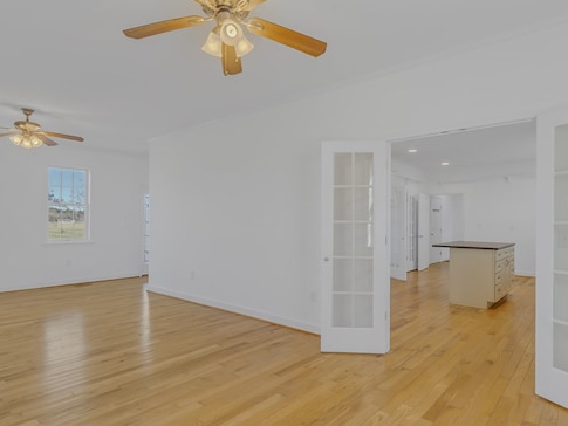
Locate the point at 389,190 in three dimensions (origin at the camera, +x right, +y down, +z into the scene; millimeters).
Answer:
(1050, -222, 3545)

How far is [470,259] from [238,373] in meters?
4.15

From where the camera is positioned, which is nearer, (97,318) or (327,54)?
(327,54)

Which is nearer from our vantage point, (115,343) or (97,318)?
(115,343)

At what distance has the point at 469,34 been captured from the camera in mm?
2886

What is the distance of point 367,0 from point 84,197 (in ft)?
23.7

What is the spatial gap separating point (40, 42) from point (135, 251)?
6060 mm

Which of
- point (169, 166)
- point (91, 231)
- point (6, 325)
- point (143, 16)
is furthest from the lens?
point (91, 231)

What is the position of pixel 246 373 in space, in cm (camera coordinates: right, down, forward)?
(-32, 139, 297)

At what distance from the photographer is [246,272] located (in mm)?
4869

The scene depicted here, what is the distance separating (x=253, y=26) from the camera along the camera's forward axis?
214cm

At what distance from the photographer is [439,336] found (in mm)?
3940

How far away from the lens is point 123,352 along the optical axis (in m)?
3.42

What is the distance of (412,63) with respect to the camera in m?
3.35

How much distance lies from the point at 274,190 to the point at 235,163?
87 centimetres

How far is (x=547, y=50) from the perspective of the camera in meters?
2.71

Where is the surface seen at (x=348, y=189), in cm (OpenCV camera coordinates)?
(66, -24, 363)

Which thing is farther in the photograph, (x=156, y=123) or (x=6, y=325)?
(x=156, y=123)

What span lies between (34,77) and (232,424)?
3.87 m

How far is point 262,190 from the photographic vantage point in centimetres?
468

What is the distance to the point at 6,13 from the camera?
2571 millimetres

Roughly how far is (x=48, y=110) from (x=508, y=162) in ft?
29.6

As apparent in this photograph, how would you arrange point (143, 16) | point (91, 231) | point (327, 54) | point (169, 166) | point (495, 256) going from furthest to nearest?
point (91, 231) > point (169, 166) > point (495, 256) > point (327, 54) > point (143, 16)
